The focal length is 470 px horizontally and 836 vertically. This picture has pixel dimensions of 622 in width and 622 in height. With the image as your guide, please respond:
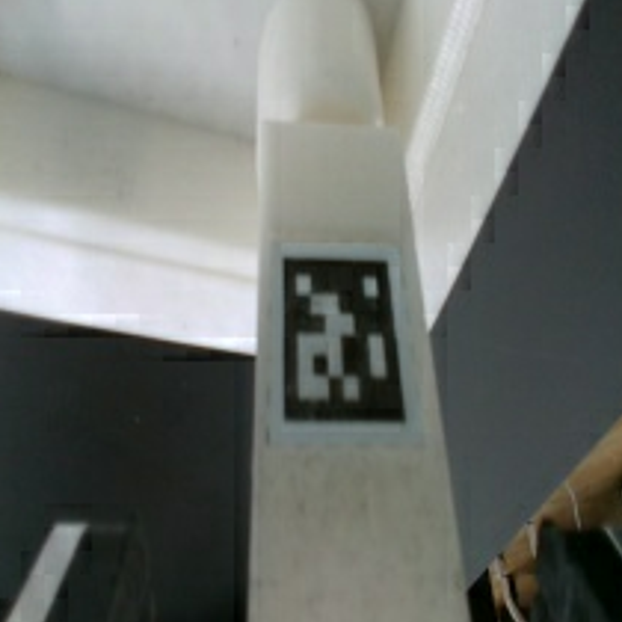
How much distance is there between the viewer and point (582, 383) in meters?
0.230

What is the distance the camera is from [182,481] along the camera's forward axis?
0.254 metres

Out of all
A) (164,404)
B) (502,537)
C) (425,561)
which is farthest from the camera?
(502,537)

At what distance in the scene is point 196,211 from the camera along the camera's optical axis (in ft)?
0.434

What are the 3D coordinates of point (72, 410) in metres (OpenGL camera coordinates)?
(-0.110, -0.026, -0.216)

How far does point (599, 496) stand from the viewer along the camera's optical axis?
211.6cm

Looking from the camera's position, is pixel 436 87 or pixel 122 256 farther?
pixel 122 256

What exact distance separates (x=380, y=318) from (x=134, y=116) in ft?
0.291

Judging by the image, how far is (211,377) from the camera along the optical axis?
8.27 inches

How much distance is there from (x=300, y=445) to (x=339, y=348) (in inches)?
0.52

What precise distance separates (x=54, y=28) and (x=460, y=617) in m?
0.126

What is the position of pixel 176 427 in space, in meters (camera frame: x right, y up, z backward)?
(-0.066, -0.032, -0.229)

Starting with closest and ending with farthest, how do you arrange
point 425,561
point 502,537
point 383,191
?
point 425,561 → point 383,191 → point 502,537

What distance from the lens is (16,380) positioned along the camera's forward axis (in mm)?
203

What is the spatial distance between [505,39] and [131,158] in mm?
98

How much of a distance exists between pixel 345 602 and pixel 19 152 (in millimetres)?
110

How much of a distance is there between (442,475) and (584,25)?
4.05 inches

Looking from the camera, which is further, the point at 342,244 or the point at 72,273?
the point at 72,273

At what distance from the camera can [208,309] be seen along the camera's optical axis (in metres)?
0.140

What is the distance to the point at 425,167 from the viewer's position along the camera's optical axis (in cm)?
11.9

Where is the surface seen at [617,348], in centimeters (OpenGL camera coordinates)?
(14.2, -1.0, -21.7)

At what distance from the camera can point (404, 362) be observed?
8.4cm

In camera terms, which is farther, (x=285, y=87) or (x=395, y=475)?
(x=285, y=87)
